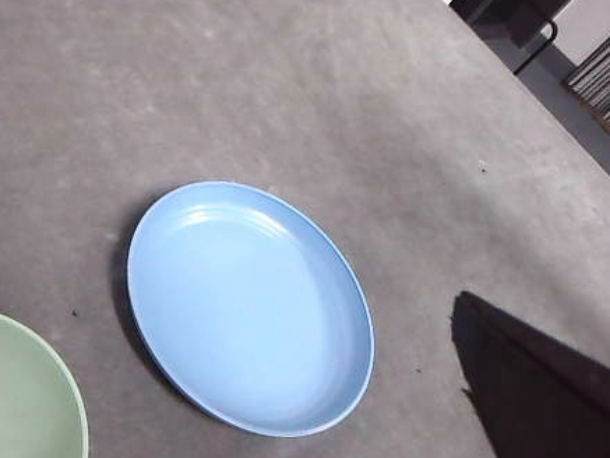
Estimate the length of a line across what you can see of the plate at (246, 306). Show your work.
Real span ≈ 20.0 cm
Edge pixels: (147, 208), (351, 411)
Span in the image = √((351 - 147)² + (411 - 208)²) = 288 px
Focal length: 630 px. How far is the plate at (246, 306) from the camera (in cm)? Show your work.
Distance from the camera = focal length × real span / span in the image = 630 × 20.0 / 288 = 43.8 cm
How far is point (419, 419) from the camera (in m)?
0.488
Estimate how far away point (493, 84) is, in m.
0.952
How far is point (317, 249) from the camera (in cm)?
53.2
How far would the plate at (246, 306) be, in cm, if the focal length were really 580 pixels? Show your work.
Distance from the camera = focal length × real span / span in the image = 580 × 20.0 / 288 = 40.3 cm
